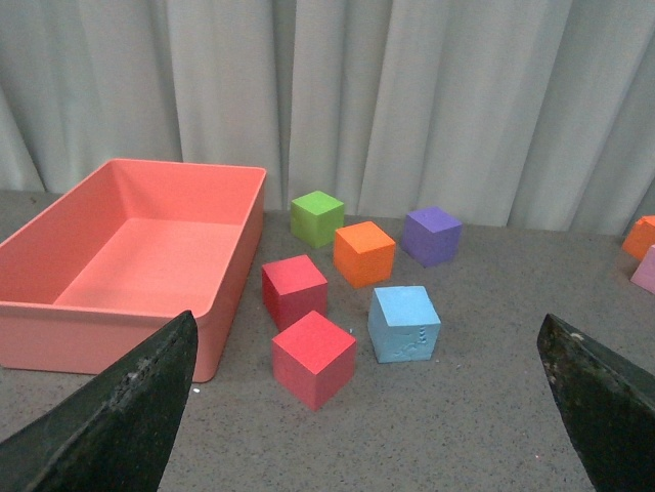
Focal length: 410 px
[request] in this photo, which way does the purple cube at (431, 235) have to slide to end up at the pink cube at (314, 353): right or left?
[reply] Left
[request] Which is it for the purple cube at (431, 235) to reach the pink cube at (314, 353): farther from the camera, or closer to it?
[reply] Closer
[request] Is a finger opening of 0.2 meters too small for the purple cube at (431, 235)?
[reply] No
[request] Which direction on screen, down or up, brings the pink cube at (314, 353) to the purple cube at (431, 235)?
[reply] Up
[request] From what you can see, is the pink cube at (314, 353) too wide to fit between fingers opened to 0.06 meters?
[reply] Yes
